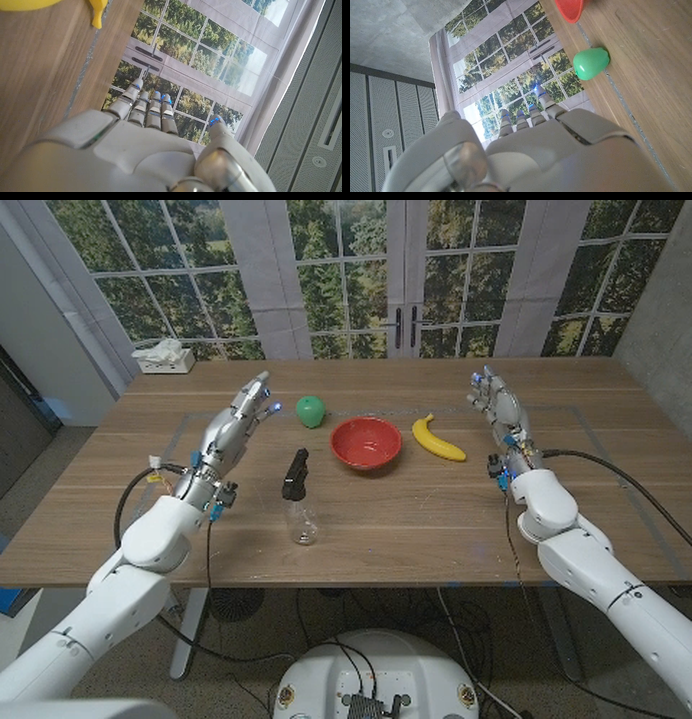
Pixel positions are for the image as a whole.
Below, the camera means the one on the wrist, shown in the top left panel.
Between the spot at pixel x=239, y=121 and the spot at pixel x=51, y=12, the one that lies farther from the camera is the spot at pixel x=239, y=121.
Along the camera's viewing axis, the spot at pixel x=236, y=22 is 24 inches out.
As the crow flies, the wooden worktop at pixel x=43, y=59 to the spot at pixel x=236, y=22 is 29 inches.
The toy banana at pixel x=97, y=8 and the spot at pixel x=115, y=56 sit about 9 inches from each other.
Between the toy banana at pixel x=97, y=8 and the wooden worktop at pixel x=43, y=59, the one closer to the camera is the wooden worktop.
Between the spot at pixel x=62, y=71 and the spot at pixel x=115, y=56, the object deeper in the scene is the spot at pixel x=115, y=56.
